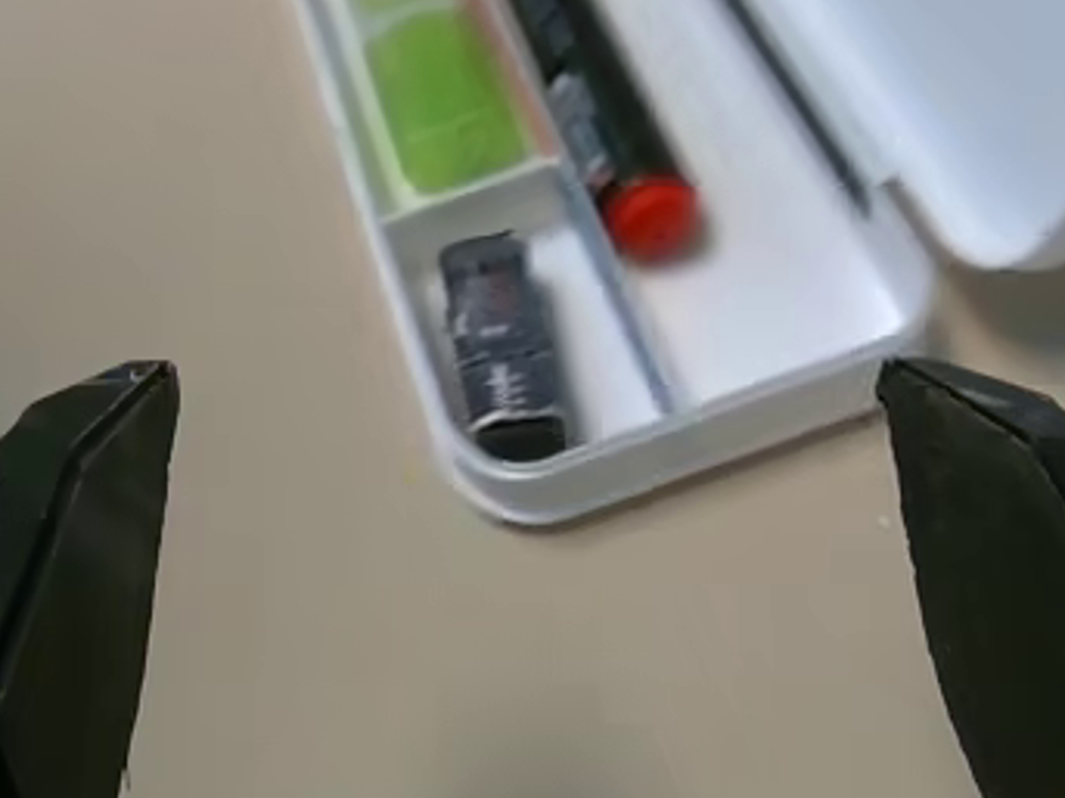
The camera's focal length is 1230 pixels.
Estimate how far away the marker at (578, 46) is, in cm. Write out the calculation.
True size ≈ 1.5 cm
Endpoints: (538, 66), (608, 32)
Size in the image = √((608 − 538)² + (66 − 32)²) = 78 px
Distance from the camera = focal length × true size / size in the image = 1230 × 1.5 / 78 = 23.7 cm
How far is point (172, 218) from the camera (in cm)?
25.5
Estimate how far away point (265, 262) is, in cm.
24.3
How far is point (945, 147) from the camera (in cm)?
20.5
